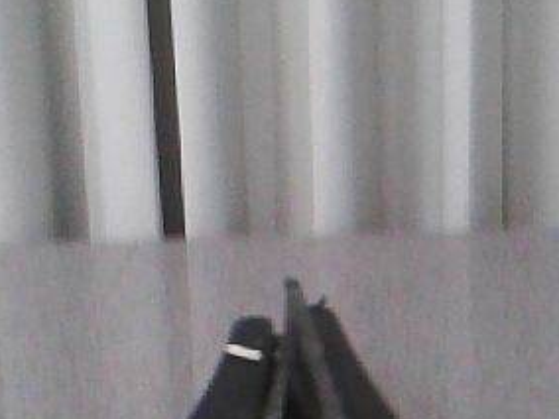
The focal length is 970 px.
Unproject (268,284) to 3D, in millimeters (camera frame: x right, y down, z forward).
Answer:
(-8, 54, 710)

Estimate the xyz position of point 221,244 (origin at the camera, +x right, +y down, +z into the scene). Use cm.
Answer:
(-4.8, 2.9, 80.2)

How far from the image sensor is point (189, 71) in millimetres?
791

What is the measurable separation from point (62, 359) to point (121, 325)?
2.15 inches

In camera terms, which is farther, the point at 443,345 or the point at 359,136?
the point at 359,136

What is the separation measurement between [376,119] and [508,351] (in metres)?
0.274

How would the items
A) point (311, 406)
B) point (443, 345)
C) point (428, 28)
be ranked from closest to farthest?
point (311, 406) → point (443, 345) → point (428, 28)

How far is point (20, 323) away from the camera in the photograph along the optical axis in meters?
0.651

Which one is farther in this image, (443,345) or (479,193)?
(479,193)

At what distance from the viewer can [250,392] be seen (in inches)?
3.70

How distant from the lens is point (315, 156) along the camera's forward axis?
793 millimetres

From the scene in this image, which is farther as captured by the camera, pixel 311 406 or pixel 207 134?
pixel 207 134

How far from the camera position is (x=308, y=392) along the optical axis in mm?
94

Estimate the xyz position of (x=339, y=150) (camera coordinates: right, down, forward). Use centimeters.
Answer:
(4.9, -4.8, 78.5)

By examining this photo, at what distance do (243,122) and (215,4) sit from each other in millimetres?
103

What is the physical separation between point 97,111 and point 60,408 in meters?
0.334

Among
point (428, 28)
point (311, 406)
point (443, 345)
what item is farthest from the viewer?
point (428, 28)

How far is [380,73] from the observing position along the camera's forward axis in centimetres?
78.7

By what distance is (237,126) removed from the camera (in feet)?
2.661

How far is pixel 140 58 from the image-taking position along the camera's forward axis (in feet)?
2.613

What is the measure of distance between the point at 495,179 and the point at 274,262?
0.201 m

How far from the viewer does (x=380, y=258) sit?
75.4 cm

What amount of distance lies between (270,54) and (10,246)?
271mm
